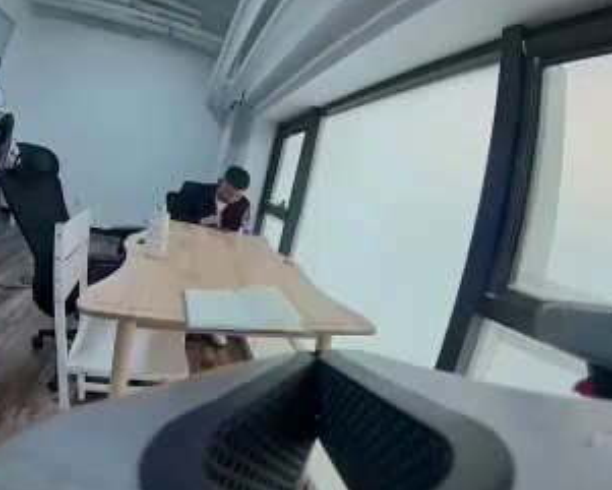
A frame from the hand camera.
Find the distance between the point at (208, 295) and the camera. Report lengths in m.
0.83 m
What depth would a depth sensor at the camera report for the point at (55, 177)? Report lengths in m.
1.34 m
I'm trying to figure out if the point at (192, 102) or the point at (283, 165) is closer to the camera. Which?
the point at (283, 165)
